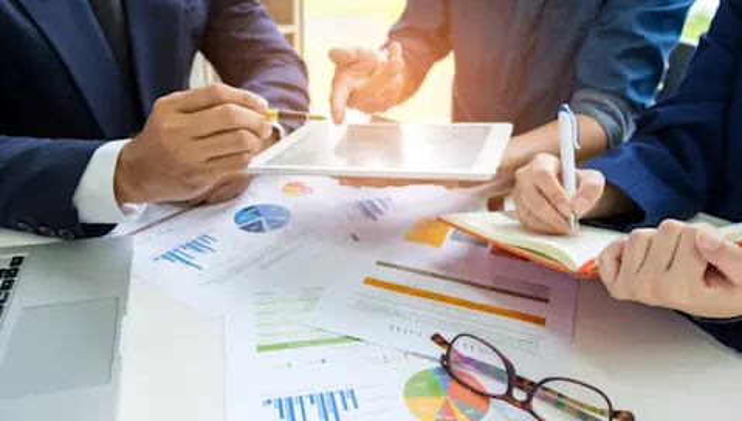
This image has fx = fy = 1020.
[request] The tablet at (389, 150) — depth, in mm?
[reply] 855 mm.
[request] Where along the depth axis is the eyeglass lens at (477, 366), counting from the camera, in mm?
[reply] 697 mm.
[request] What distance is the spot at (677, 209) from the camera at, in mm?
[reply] 865 mm.
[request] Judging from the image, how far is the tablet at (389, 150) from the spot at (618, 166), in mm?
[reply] 195 mm.
